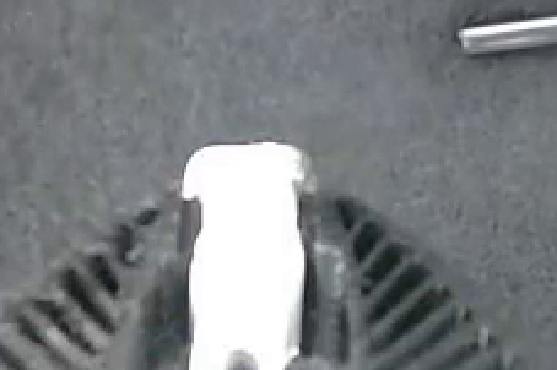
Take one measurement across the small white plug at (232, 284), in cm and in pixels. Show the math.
Real size: about 1.2 cm
Edges: (190, 282), (303, 288)
Apparent size = sqrt((303 - 190)^2 + (288 - 282)^2) = 113 px
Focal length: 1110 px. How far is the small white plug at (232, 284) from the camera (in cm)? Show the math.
Depth = focal length * real size / apparent size = 1110 * 1.2 / 113 = 11.8 cm
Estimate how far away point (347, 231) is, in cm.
12.1
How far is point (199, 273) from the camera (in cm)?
11.5
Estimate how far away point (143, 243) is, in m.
0.115
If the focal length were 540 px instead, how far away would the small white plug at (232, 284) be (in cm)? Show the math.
Depth = focal length * real size / apparent size = 540 * 1.2 / 113 = 5.7 cm
